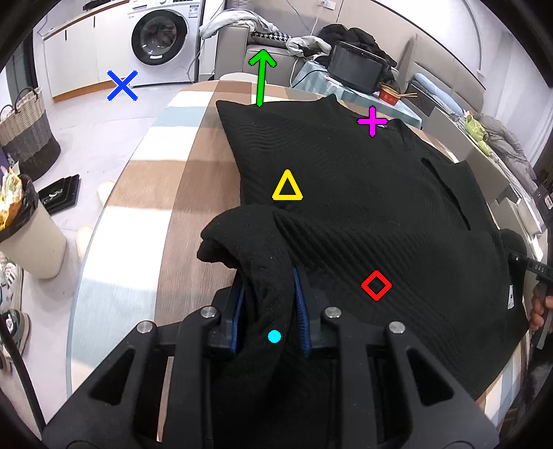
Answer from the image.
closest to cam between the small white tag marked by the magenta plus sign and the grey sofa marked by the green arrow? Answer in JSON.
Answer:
{"answer": "small white tag"}
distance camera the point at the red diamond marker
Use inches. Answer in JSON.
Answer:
{"answer_in": 5.5}
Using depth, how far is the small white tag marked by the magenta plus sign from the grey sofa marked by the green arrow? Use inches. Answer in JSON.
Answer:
{"answer_in": 53.5}
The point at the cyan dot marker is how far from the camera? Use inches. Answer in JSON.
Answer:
{"answer_in": 3.3}
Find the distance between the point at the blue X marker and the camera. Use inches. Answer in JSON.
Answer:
{"answer_in": 54.4}
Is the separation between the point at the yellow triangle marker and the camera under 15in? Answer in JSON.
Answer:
{"answer": true}
